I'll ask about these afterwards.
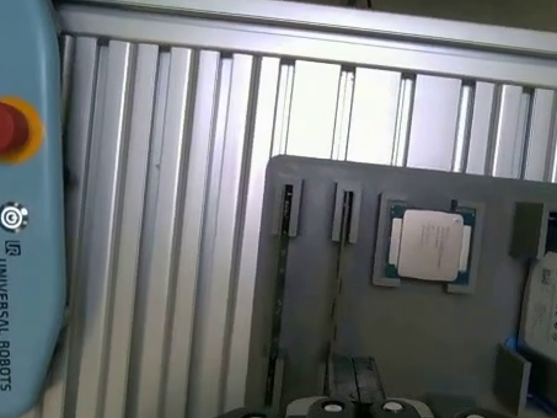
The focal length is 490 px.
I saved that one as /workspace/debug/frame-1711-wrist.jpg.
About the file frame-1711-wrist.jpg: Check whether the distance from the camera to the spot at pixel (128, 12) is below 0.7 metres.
Yes
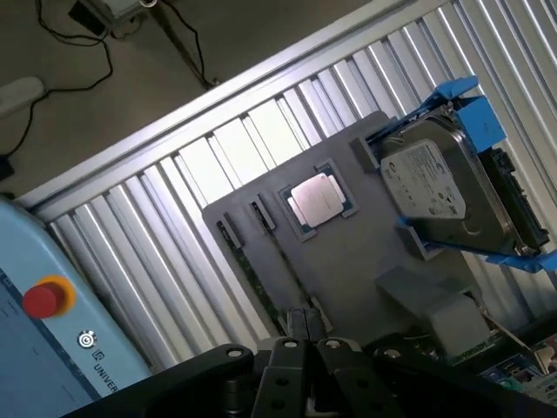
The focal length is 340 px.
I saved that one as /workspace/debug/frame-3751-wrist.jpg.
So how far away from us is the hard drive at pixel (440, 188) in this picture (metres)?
About 0.236 metres
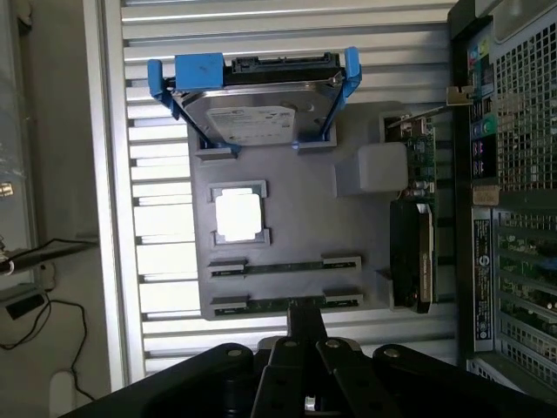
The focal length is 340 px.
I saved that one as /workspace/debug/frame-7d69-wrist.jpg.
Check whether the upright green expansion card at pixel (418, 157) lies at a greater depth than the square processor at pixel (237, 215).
No
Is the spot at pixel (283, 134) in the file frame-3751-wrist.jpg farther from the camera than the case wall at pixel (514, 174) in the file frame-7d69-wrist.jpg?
Yes
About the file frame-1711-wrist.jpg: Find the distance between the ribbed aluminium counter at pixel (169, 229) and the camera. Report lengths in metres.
About 0.325 metres
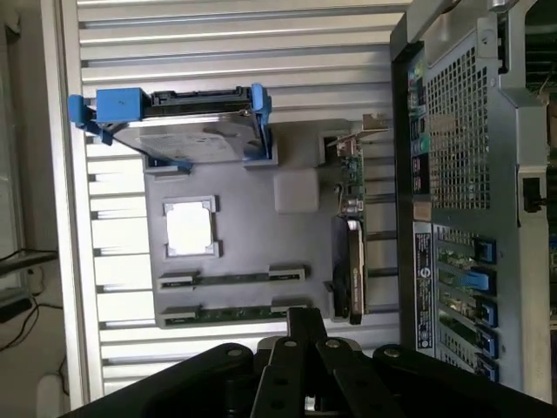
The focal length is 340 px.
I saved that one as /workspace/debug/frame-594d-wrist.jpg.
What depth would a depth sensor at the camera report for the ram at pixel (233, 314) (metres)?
About 0.349 metres
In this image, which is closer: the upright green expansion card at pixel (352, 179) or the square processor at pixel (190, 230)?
The upright green expansion card
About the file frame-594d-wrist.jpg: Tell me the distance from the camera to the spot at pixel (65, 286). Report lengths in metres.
About 0.364 metres
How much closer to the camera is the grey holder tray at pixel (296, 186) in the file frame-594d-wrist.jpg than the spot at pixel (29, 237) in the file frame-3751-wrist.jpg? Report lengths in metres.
0.086 metres
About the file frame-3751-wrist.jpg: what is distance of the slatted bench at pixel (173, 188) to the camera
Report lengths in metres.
About 0.347 metres
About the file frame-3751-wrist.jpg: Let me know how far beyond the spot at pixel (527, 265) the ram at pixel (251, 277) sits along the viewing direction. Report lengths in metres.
About 0.138 metres
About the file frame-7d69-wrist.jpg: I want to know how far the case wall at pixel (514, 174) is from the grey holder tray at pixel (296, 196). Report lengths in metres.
About 0.184 metres
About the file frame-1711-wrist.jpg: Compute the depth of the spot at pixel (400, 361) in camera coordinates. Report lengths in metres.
About 0.305 metres
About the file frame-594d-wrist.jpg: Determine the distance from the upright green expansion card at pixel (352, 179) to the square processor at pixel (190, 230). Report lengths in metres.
About 0.166 metres
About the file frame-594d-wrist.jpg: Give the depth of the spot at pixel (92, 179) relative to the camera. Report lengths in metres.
About 0.365 metres
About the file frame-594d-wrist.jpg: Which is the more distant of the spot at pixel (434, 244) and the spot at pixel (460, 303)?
The spot at pixel (434, 244)
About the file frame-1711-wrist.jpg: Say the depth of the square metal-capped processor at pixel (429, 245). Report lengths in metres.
About 0.291 metres
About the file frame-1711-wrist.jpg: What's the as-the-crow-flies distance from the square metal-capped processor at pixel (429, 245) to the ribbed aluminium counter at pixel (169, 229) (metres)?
About 0.168 metres
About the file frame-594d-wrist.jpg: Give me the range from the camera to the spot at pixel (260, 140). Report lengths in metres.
About 0.272 metres
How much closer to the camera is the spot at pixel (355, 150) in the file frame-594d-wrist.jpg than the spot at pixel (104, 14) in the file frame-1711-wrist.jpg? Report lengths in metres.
0.051 metres
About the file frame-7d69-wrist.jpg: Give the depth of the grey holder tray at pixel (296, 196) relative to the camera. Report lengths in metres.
About 0.339 metres
